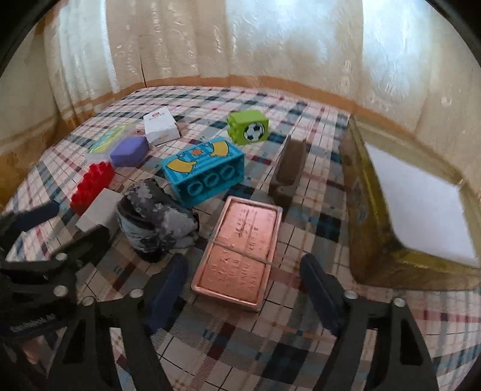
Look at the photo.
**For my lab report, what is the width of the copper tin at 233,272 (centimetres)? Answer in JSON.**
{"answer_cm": 4.1}

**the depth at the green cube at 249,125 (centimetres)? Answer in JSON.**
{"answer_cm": 19.4}

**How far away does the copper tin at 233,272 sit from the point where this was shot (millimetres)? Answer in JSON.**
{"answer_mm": 105}

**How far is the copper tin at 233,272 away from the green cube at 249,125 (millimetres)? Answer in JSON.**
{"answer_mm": 158}

